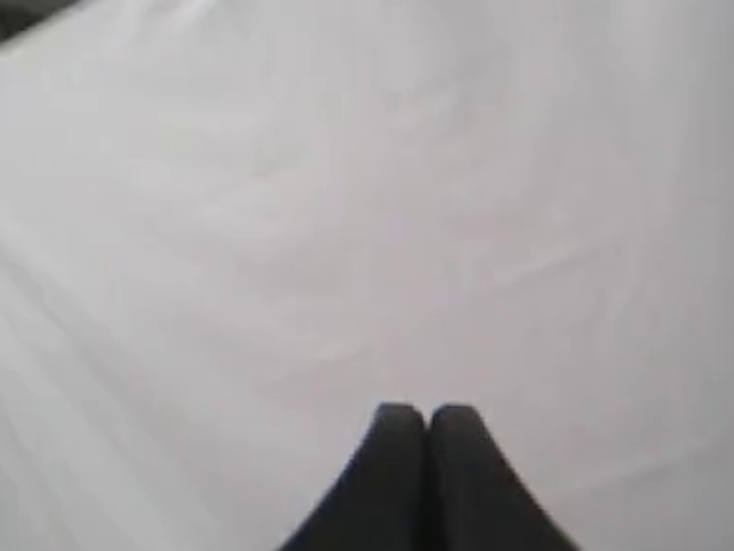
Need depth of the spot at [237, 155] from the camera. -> ~988 mm
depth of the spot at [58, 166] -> ~1011 mm
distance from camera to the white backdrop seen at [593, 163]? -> ~947 mm
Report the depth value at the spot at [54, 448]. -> ~1053 mm
